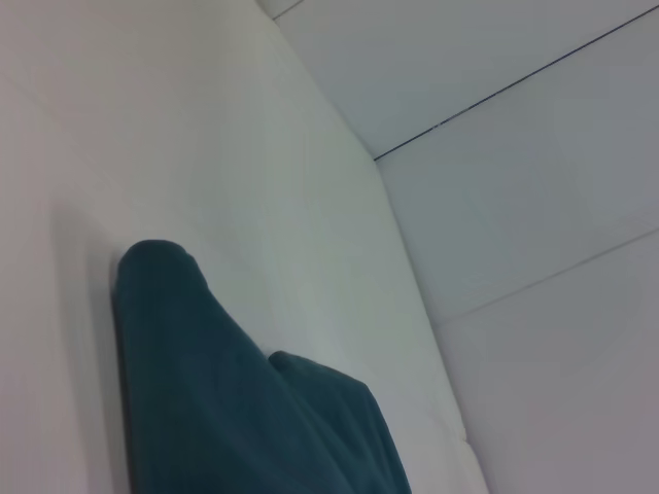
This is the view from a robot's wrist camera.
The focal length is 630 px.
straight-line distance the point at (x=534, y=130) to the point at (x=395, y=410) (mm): 602
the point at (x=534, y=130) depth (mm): 1049
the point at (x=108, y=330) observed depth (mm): 305
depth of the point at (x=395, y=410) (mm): 660
